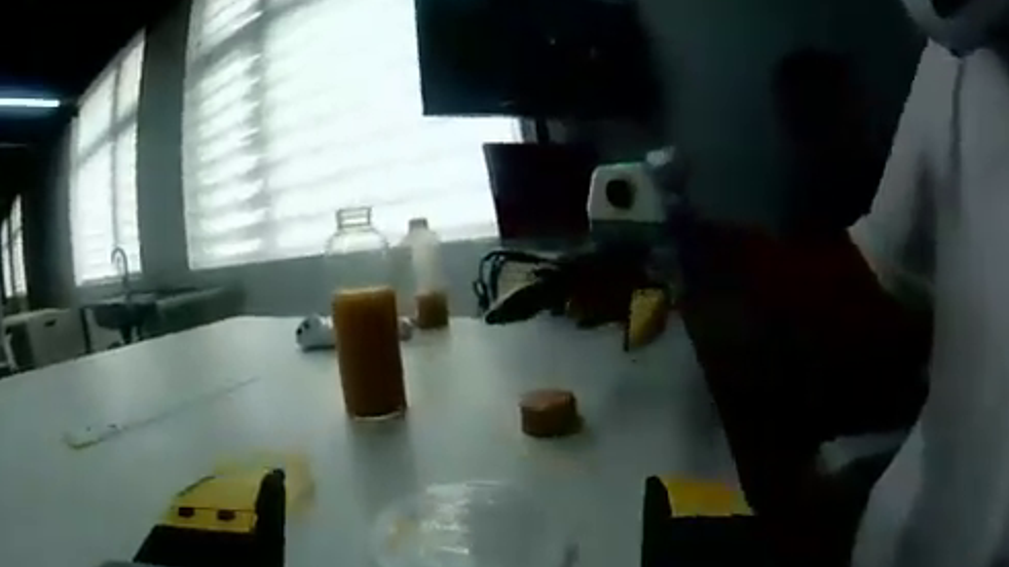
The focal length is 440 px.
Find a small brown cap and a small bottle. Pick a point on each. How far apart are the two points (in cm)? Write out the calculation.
Small brown cap: at (549, 411), depth ≈ 33.8 cm
Small bottle: at (358, 259), depth ≈ 40.7 cm
Difference in the image plane ≈ 21.1 cm
Depth difference = 40.7 − 33.8 = 6.9 cm
Distance = √(difference in the image plane² + depth difference²) = √(21.1² + 6.9²) = 22.2 cm
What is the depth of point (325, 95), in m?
1.538
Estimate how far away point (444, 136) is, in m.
1.377
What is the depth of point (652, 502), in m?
0.100
